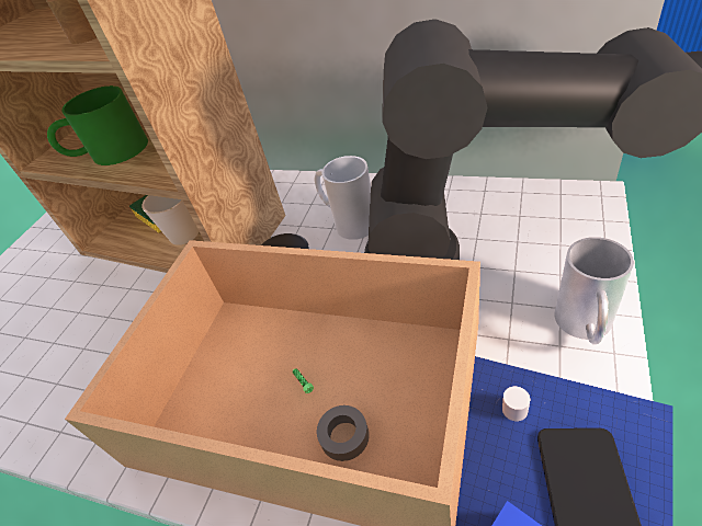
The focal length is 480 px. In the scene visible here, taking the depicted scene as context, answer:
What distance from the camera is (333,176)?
0.758 meters

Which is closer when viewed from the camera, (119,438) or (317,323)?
(119,438)

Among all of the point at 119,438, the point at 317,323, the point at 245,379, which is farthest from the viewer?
the point at 317,323

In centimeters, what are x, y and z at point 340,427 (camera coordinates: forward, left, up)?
(55.1, 1.2, -18.9)

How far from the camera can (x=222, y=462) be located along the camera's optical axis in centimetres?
44.7

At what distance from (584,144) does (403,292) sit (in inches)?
19.56

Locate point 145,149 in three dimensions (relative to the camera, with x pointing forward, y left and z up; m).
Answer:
(0.718, 0.305, 0.169)

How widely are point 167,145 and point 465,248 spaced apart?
0.433 meters

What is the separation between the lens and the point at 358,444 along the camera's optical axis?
0.514 m

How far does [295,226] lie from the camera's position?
0.824 m

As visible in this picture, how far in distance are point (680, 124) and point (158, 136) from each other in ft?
1.914

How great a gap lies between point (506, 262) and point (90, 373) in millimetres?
605

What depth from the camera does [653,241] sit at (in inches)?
66.52

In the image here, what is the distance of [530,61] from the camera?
500 mm

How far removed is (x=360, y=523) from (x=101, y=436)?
0.276 m

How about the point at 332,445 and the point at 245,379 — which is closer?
the point at 332,445

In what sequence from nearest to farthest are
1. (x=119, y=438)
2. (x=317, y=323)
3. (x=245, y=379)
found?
(x=119, y=438) < (x=245, y=379) < (x=317, y=323)

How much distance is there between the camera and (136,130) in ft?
2.306

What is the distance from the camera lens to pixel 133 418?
22.00 inches

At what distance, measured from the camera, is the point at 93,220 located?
86.9cm

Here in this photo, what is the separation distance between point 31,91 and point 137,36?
0.342 metres

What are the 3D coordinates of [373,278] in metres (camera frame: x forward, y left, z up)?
(0.589, -0.028, -0.019)
